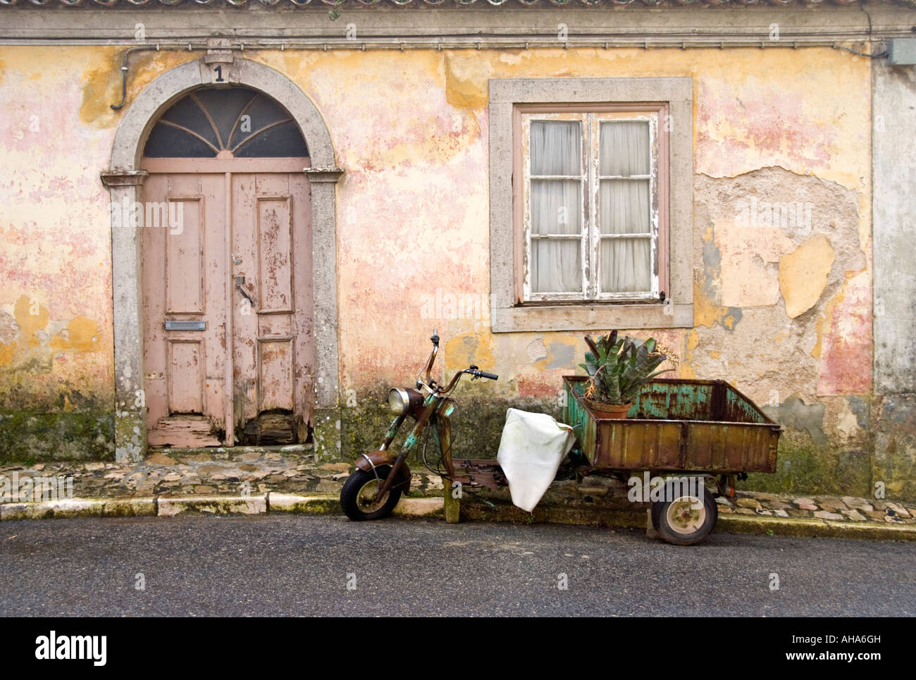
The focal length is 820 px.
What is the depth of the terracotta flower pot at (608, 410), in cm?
579.3
